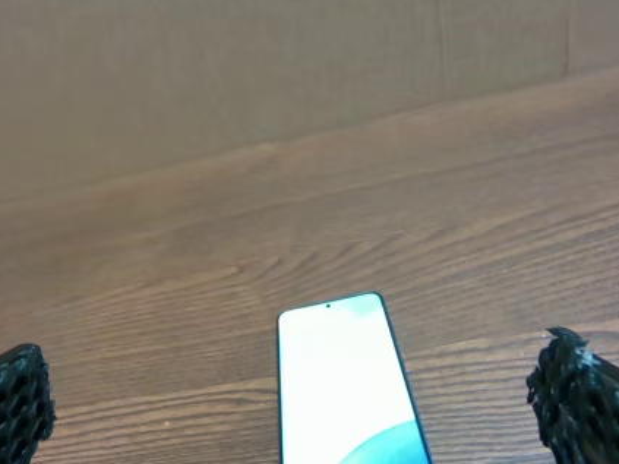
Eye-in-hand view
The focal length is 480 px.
<question>Along the gripper's pointing direction, would the phone seen at <351, 425> lie beyond a 0.05 m advance?</question>
<answer>Yes.</answer>
<question>how far should the hand go to the side and up or down to be in front of the phone seen at <351, 425></question>
<answer>0.039 m right / 0.144 m down.</answer>
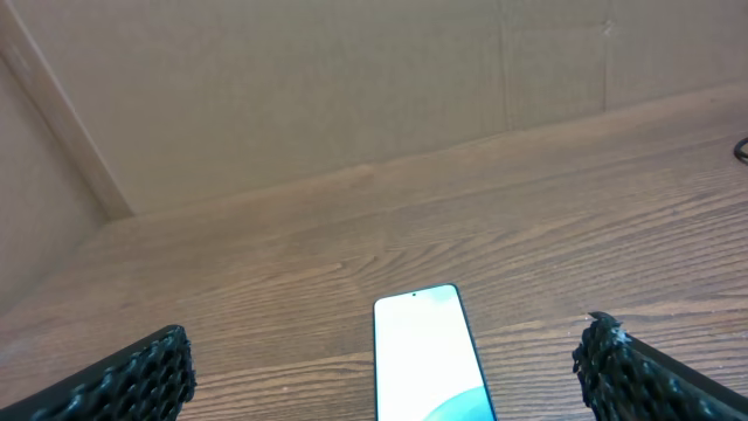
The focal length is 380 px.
<question>Along the gripper's pointing direction, would the phone seen at <433, 387> lie beyond a 0.07 m advance?</question>
<answer>Yes.</answer>
<question>how far should the hand go to the side and up or down to be in front of the phone seen at <433, 387></question>
<answer>0.039 m right / 0.144 m down.</answer>
